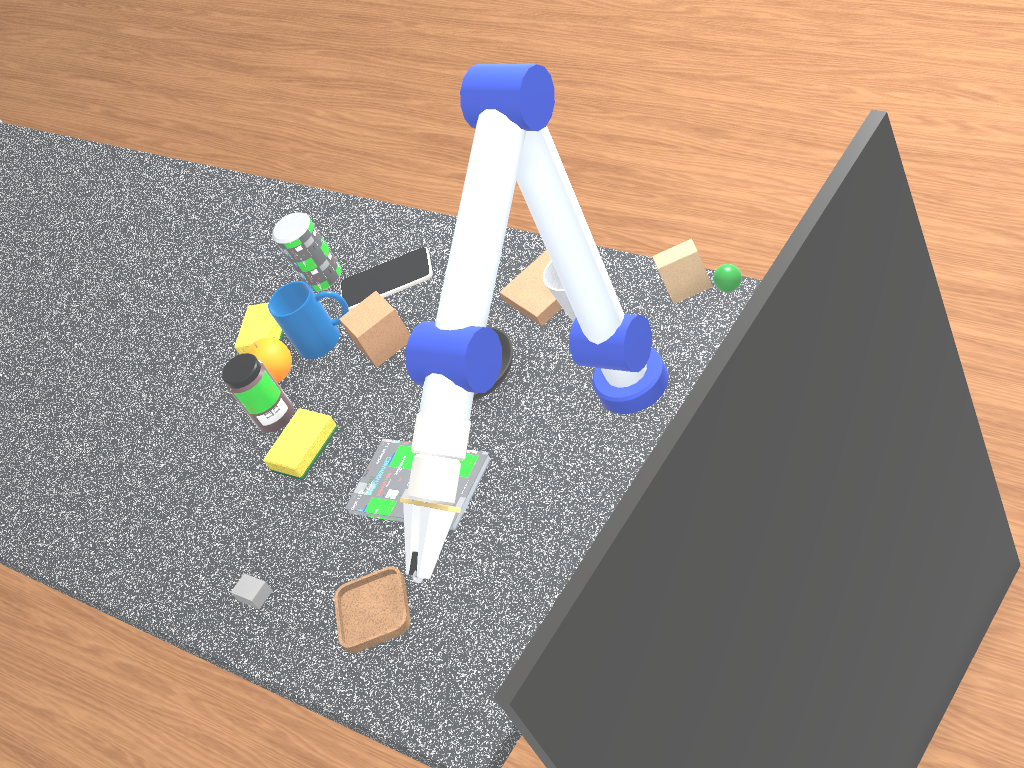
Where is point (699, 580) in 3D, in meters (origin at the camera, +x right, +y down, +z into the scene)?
(0.207, 0.217, 1.888)

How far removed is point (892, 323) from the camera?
6.958 ft

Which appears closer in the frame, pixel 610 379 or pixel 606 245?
pixel 610 379

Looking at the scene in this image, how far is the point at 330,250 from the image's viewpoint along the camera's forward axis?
273.5cm

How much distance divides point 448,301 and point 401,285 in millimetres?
706

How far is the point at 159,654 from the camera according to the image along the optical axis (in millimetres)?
3213

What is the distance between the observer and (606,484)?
226.2 centimetres

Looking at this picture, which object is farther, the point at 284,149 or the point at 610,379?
the point at 284,149

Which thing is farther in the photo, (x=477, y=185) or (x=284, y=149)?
(x=284, y=149)

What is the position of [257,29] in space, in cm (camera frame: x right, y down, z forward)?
(-67.4, -93.9, 453.4)

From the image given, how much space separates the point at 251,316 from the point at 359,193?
4.056ft

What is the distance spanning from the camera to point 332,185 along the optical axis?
12.993 feet

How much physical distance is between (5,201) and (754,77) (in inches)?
61.34

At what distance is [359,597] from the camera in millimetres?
2294

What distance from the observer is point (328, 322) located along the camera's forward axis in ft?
8.632

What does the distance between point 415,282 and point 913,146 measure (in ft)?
3.871

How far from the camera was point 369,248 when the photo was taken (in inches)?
109.12

